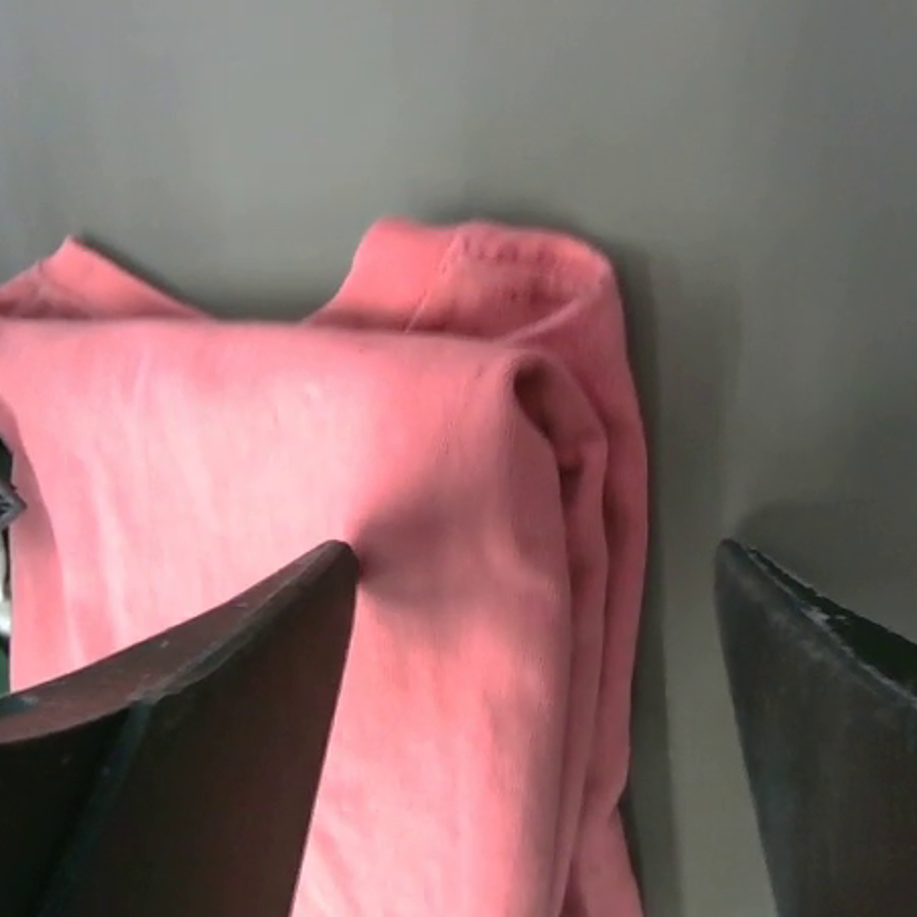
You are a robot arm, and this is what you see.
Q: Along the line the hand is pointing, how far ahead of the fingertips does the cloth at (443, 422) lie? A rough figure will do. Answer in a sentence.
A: Ignoring sideways offset, the cloth at (443, 422) is ahead of the fingertips along the approach axis by 1 cm.
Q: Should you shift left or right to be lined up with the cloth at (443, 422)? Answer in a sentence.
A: From the hand's current position, the cloth at (443, 422) is to the left.
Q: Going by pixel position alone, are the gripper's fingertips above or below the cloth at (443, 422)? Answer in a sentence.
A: The gripper's fingertips appear below the cloth at (443, 422) in the photo.
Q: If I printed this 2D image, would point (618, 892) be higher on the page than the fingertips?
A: No.
